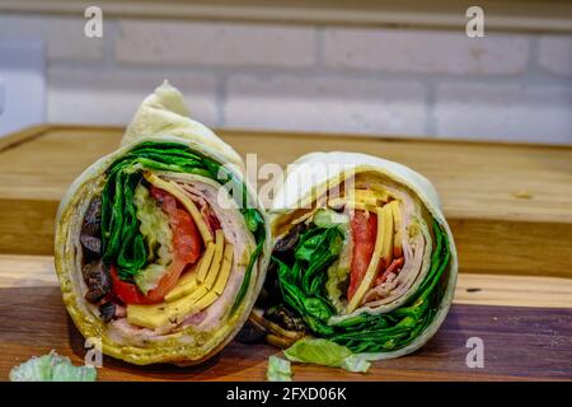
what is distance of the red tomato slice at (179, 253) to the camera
Approximately 453 millimeters.
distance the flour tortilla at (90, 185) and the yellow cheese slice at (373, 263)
roughly 105 millimeters
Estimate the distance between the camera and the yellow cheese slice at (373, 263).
It's 465 millimeters away.
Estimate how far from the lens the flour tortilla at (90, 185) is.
Depth: 457 millimeters.
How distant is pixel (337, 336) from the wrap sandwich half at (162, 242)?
It comes to 73 millimeters.
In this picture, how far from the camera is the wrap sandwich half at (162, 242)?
It's about 453 millimeters away.
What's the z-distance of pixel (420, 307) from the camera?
About 466 millimeters from the camera.
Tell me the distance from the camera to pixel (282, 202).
That's 475 millimeters.
